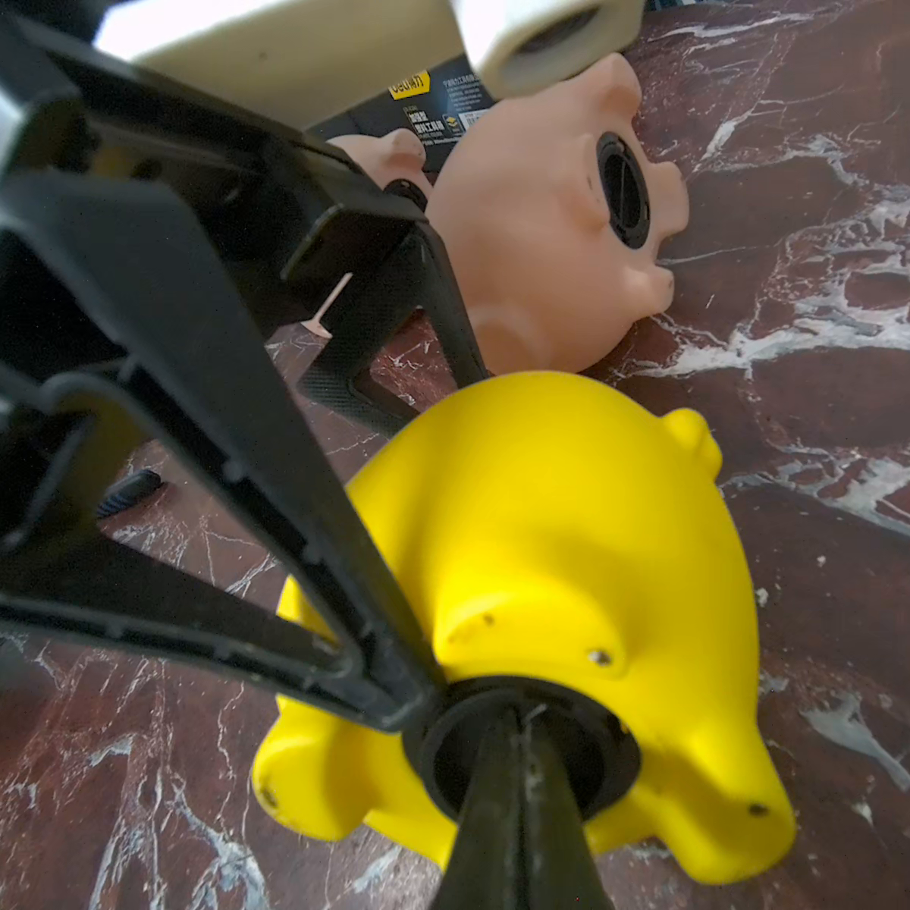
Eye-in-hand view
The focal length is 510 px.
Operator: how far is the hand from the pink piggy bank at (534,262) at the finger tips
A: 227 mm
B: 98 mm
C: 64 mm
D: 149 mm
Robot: D
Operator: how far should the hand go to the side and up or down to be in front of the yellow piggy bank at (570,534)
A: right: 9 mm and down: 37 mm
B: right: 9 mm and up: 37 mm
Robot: B
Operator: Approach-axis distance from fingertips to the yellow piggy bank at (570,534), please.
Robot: 9 mm.
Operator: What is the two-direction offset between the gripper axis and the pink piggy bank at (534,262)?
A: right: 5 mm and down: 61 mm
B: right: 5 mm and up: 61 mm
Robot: B
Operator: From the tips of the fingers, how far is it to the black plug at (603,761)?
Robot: 16 mm.
